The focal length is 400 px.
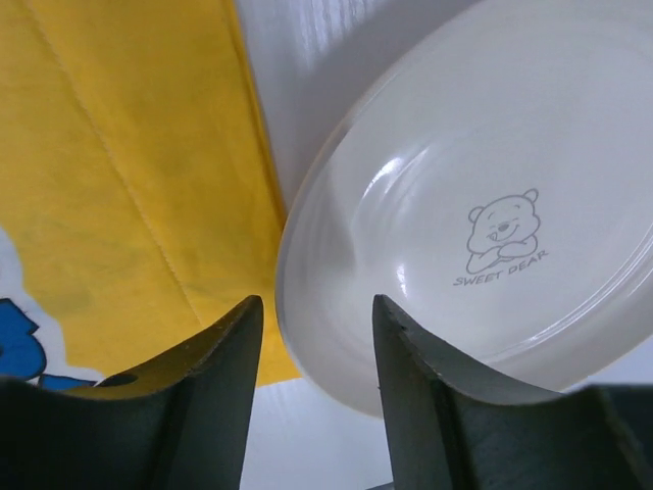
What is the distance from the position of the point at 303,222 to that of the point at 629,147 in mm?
133

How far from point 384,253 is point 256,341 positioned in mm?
62

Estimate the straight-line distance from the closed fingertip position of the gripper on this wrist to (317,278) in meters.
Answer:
0.01

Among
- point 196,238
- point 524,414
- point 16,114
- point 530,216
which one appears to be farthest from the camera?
point 530,216

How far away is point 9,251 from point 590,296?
0.26m

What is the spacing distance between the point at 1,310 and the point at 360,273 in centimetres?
13.4

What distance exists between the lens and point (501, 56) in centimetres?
12.6

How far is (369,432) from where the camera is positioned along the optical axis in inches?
9.49

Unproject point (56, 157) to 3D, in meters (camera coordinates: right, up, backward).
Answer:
(-0.079, 0.027, -0.116)

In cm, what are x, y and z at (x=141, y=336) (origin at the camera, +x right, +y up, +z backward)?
(-7.5, -3.6, -16.1)

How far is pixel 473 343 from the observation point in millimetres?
209

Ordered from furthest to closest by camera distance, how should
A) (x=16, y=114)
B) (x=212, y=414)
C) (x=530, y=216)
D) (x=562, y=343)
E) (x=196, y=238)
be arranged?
1. (x=562, y=343)
2. (x=530, y=216)
3. (x=196, y=238)
4. (x=16, y=114)
5. (x=212, y=414)

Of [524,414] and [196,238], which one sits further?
[196,238]

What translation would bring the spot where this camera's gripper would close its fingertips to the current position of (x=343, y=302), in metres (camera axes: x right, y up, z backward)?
(0.011, -0.003, -0.023)

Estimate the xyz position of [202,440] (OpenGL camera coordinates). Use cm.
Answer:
(-2.3, -3.6, -7.5)

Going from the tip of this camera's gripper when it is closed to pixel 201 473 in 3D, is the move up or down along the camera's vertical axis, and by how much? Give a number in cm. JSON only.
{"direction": "down", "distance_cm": 2.2}

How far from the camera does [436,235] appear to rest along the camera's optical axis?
162 millimetres

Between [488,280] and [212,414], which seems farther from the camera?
[488,280]

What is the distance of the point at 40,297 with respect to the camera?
0.14 metres

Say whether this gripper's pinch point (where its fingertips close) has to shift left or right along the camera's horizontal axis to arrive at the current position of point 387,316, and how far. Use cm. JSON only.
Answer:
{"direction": "right", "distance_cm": 2.2}

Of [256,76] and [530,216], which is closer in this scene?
[256,76]

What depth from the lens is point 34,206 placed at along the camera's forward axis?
0.12 m

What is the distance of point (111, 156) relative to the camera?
119 millimetres

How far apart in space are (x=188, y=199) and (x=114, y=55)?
1.78 inches

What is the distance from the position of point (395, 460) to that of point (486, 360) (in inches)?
5.35

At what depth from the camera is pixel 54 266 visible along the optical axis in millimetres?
136

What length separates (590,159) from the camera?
0.16 metres
